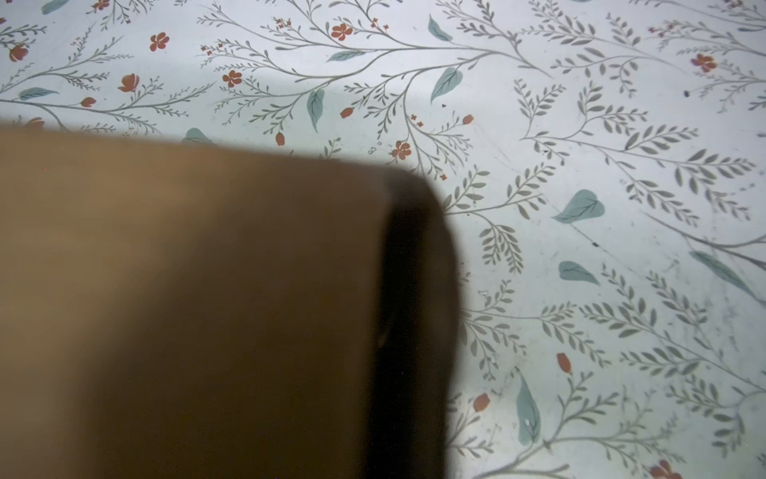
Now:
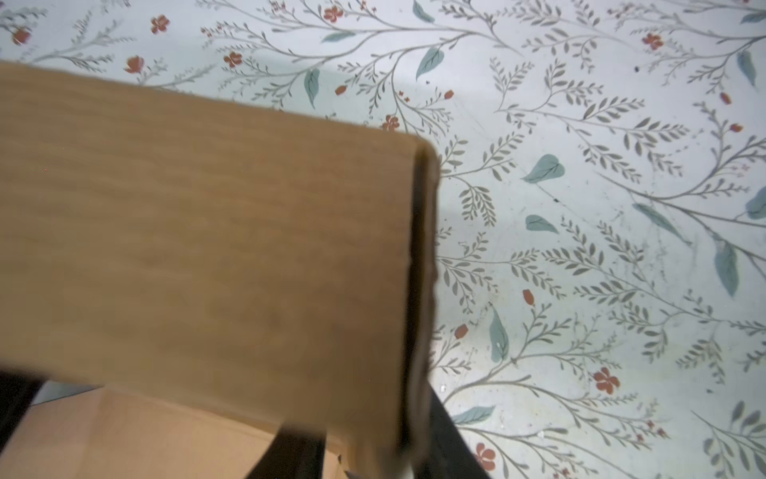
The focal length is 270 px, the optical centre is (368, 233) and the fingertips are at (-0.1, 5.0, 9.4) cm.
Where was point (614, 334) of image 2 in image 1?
[674, 416]
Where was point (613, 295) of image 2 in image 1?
[670, 365]
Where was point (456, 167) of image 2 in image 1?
[476, 201]
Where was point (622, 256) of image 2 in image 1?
[679, 315]
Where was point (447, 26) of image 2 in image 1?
[466, 44]
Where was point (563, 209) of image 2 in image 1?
[604, 255]
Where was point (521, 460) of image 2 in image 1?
out of view
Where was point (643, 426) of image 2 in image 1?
out of view
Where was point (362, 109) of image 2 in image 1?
[369, 133]
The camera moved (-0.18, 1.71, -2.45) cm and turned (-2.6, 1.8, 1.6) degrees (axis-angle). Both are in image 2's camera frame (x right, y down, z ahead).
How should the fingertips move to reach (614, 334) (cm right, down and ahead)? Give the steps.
Same point in image 1: (674, 416)
Lens distortion: small
Without the rotation = (674, 416) rotated by (2.6, -1.8, -1.6) degrees = (652, 385)
Disparity in y = 385 - 334 = 51 px
Pixels from centre = 385 - 233 = 152 px
Depth = (focal length · move down - pixels from centre · move ahead) / disparity = (270 · 1.71 - 152 · (-2.45)) / 51 = (461.7 - (-372.4)) / 51 = 834.1 / 51 = 16.4 cm
Right of the camera ≈ 15.0 cm
Down from the camera ≈ 5.8 cm
Offset = (right, down, depth) - fingertips = (15.0, 5.8, 16.4) - (-0.1, 5.0, 9.4) = (15.1, 0.8, 7.0) cm
Is that point where the fingertips would close? no
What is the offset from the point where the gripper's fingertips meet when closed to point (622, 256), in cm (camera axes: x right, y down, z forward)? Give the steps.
Same point in image 1: (679, 315)
Lens distortion: small
Without the rotation = (679, 315) rotated by (2.6, -1.8, -1.6) degrees = (658, 291)
Disparity in x = 658 - 622 = 36 px
Pixels from centre = 658 - 368 = 290 px
Depth = (focal length · move right - pixels from centre · move ahead) / disparity = (270 · (-0.18) - 290 · (-2.45)) / 36 = (-48.6 - (-710.5)) / 36 = 661.9 / 36 = 18.4 cm
Right of the camera = (x - centre x) · depth / focal length = (622 - 368) · 18.4 / 270 = 17.3 cm
Down from the camera = (y - centre y) · depth / focal length = (256 - 233) · 18.4 / 270 = 1.6 cm
Offset = (right, down, depth) - fingertips = (17.3, 1.6, 18.4) - (-0.1, 5.0, 9.4) = (17.4, -3.4, 9.0) cm
Is that point where the fingertips would close? no
